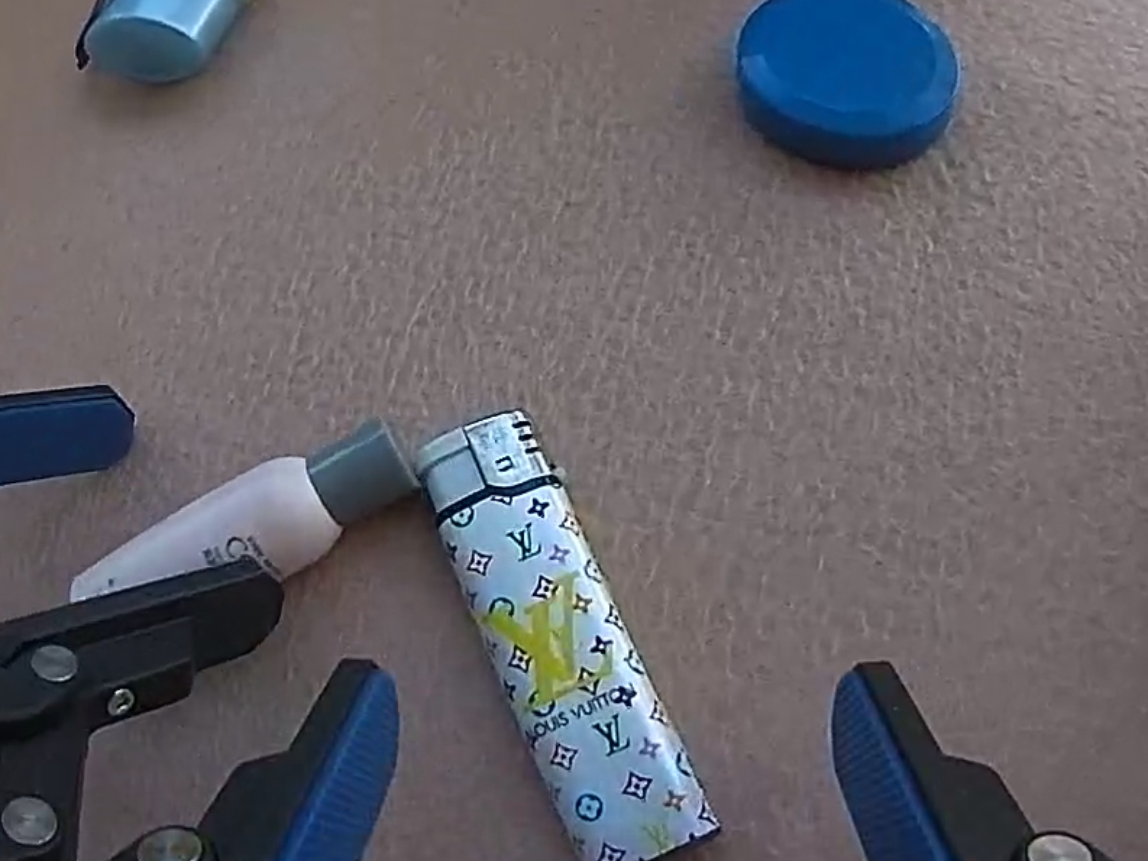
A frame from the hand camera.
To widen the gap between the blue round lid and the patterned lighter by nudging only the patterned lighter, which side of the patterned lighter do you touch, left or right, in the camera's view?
right

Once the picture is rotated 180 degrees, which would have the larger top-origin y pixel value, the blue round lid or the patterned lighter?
the blue round lid

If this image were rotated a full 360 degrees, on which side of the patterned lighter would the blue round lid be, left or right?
right

